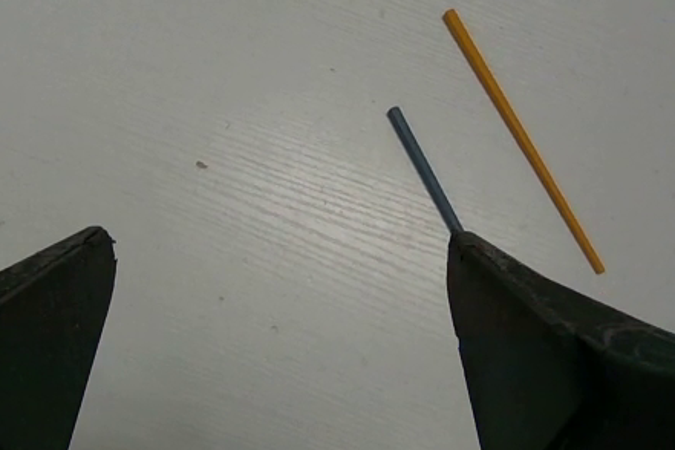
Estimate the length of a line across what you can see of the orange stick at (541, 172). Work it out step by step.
Physical size ≈ 18.8 cm
Edge pixels: (446, 11), (600, 272)
Apparent size = √((600 − 446)² + (272 − 11)²) = 303 px
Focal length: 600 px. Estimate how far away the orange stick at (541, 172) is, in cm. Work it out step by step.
Distance = focal length × physical size / apparent size = 600 × 18.8 / 303 = 37.2 cm
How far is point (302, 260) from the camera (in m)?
0.351
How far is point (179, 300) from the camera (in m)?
0.342
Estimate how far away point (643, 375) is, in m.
0.062
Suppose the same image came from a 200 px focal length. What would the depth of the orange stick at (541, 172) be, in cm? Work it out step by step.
Distance = focal length × physical size / apparent size = 200 × 18.8 / 303 = 12.4 cm
